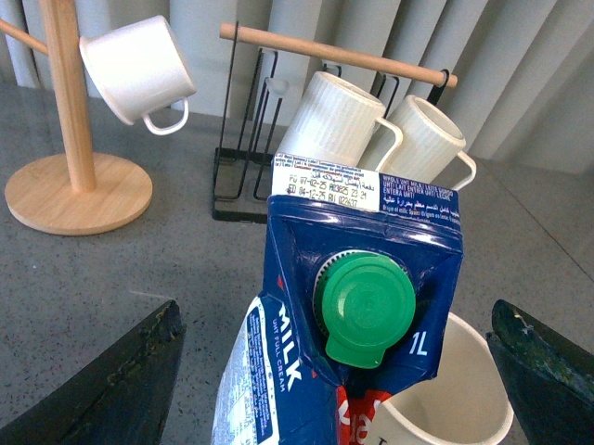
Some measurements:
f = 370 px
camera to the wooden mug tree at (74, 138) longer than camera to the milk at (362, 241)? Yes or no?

Yes.

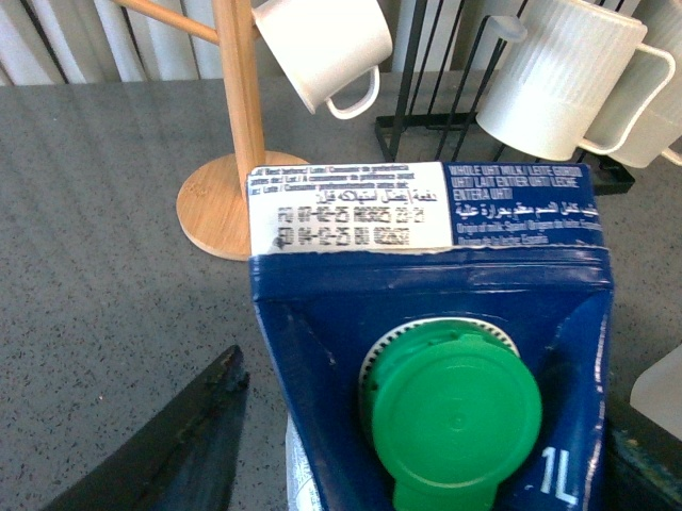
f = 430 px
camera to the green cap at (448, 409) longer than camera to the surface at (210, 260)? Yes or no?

No.

